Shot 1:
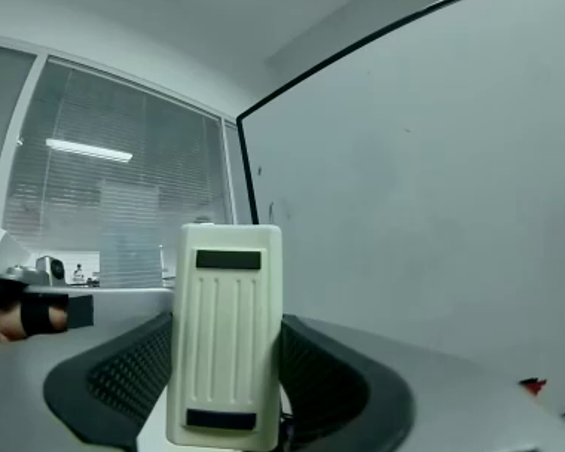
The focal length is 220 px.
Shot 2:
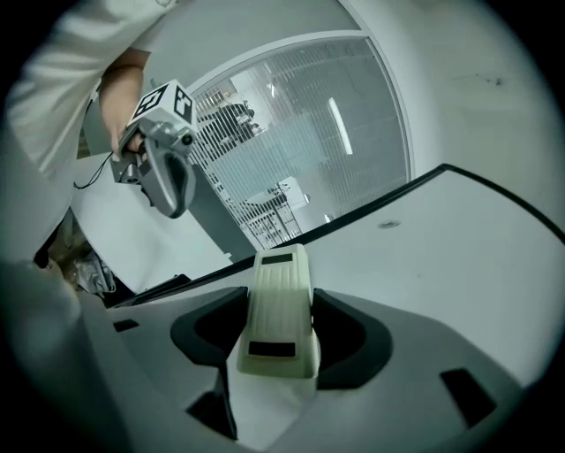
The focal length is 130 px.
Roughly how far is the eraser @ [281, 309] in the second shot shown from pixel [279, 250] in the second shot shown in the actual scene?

around 0.05 meters

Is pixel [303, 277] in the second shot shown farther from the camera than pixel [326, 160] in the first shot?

nope

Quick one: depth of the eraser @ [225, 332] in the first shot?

around 0.10 meters

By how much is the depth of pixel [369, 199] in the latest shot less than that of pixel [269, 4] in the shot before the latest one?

0.87 meters

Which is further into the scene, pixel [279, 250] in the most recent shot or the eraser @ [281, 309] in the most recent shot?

pixel [279, 250] in the most recent shot

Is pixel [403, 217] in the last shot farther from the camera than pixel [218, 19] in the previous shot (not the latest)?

nope

